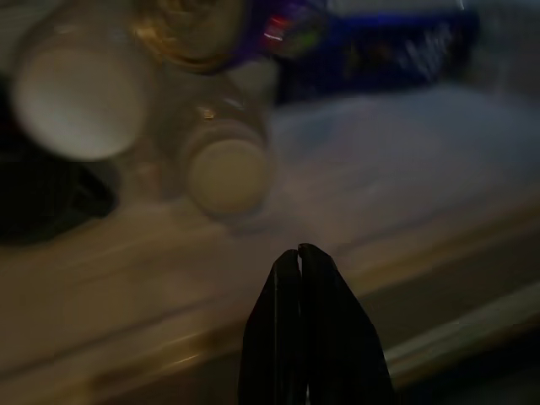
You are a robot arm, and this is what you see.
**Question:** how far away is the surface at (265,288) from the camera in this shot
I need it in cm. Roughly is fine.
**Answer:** Looks like 9 cm.

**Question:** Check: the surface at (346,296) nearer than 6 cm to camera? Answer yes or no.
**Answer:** no

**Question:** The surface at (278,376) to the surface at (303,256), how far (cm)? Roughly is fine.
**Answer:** About 4 cm.

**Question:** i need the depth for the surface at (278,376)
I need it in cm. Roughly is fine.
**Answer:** 6 cm from the camera.

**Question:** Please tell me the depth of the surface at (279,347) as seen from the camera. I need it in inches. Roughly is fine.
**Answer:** Its depth is about 3 in.

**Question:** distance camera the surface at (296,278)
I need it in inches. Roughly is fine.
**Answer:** 3 in, roughly.

